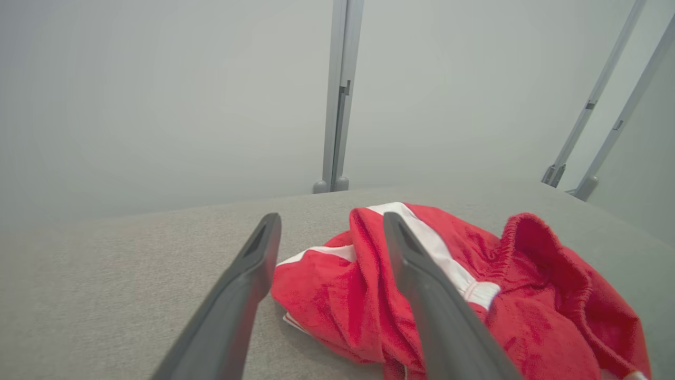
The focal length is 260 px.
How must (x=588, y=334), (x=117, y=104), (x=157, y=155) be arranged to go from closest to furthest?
(x=588, y=334)
(x=117, y=104)
(x=157, y=155)

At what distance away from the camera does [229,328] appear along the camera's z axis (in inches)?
2.45

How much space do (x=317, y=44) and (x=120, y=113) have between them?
42.6 centimetres

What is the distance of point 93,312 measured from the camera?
21.0cm

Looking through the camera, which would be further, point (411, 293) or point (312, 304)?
point (312, 304)

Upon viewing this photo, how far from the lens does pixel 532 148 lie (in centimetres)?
99.1

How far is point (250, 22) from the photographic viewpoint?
50.1 cm

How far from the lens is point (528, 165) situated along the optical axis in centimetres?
103.7

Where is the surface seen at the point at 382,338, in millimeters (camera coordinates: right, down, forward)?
(27, 82, 156)

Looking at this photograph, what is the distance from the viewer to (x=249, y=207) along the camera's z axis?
379mm

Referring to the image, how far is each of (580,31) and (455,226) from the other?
1045 mm

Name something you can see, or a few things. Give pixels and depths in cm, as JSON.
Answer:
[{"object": "garment", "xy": [474, 285], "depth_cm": 17.7}]

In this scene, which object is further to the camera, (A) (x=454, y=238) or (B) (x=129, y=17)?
(B) (x=129, y=17)

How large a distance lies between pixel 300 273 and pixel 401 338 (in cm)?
7.9

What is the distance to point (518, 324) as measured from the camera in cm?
15.9

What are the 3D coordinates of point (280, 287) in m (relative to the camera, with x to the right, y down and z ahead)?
(-0.041, 0.062, 0.188)

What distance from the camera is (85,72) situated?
1.470 feet

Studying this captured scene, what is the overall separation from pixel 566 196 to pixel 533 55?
52.9 cm
